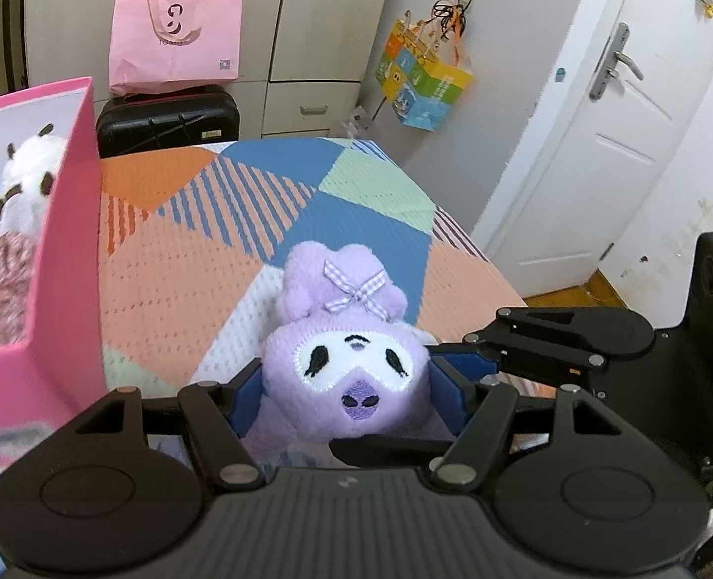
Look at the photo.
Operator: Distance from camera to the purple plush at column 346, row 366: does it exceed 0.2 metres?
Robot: No
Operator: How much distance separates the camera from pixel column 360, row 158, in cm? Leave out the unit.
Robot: 43.0
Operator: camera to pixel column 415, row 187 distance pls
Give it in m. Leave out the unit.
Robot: 0.419
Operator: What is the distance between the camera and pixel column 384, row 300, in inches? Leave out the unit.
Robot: 6.3
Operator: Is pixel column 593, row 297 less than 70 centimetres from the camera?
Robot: No
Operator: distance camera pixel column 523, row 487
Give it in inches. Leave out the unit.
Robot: 2.1
